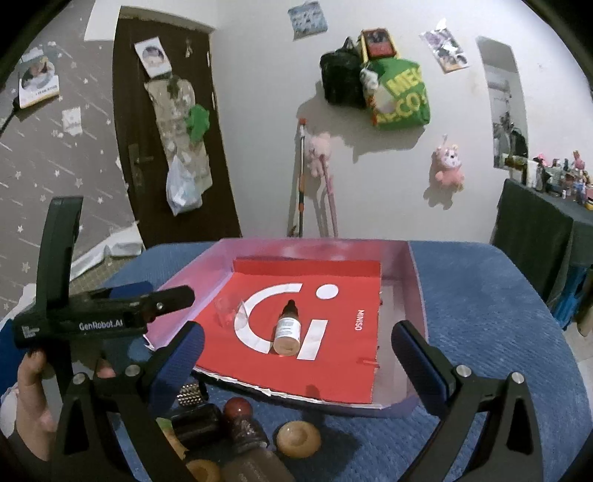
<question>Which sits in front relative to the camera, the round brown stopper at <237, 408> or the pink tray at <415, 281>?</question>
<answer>the round brown stopper</answer>
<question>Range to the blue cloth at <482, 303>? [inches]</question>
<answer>9.4 in</answer>
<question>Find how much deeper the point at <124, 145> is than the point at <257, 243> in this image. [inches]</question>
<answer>13.7 in</answer>
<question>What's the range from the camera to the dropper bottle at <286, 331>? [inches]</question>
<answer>9.3 in</answer>
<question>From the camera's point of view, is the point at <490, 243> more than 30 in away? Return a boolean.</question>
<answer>true</answer>
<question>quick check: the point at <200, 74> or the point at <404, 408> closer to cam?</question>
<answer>the point at <404, 408></answer>
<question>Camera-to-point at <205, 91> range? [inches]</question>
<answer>44.7 in</answer>
